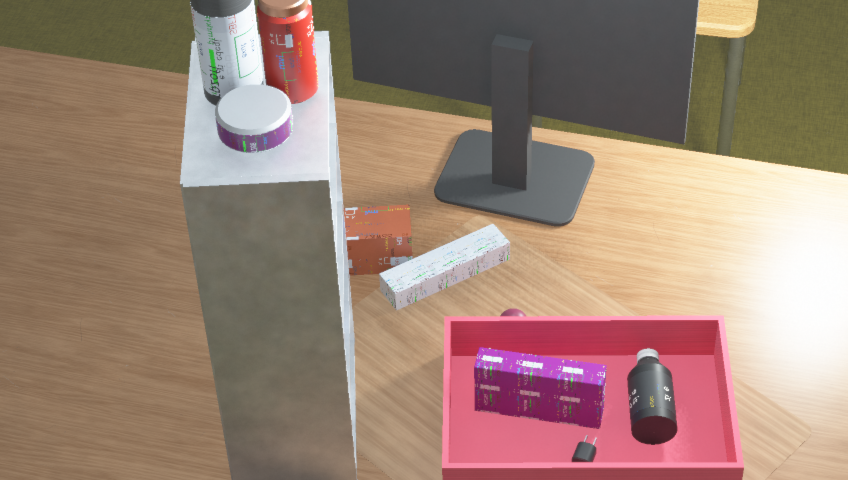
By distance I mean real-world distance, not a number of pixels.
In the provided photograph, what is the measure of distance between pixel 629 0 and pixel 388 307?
1.813 feet

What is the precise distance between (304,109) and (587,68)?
0.637 m

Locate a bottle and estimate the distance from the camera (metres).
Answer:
[651, 400], 2.313 metres

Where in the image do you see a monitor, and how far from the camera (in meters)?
[527, 76], 2.525 meters

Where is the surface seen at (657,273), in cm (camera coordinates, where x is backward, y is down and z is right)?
(-256.5, 4.9, 34.0)

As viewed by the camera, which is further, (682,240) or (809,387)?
(682,240)

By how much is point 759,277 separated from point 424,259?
1.594 feet

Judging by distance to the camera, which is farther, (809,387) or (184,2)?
(184,2)

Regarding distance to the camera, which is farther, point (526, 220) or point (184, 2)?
point (184, 2)

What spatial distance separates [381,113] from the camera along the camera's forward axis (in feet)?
9.305

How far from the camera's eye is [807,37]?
3974 millimetres

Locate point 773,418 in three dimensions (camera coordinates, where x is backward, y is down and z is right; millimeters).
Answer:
(-2366, 240, 469)

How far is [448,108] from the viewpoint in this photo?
383.7 centimetres

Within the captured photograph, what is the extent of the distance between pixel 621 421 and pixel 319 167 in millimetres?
661

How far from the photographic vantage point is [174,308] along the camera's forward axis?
2.544 metres

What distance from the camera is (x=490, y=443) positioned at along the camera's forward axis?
2347 millimetres

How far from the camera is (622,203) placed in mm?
2671

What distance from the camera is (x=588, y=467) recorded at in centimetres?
222.3

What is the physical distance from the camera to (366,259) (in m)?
2.557
